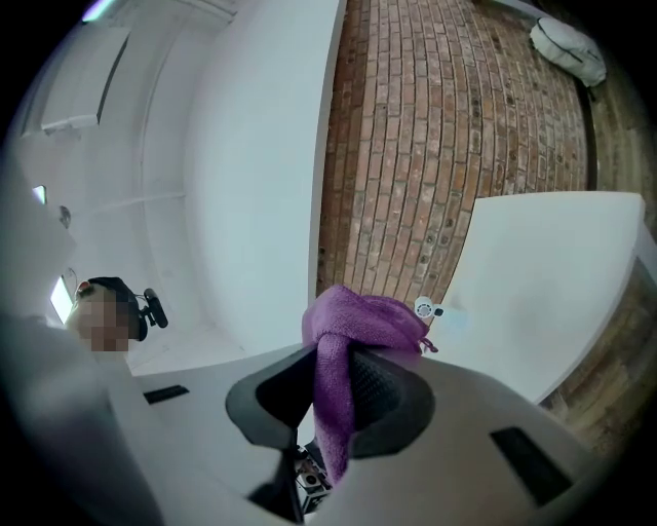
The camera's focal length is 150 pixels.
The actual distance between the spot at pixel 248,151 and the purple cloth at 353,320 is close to 103.4 cm.
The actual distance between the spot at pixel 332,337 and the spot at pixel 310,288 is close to 75.9 cm.
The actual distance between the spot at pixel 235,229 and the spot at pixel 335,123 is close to 88.0 cm.
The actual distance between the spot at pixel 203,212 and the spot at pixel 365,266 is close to 142.4 cm.
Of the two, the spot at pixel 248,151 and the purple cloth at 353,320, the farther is the spot at pixel 248,151.
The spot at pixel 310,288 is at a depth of 84.3 cm.
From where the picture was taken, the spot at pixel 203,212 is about 109.9 cm away.
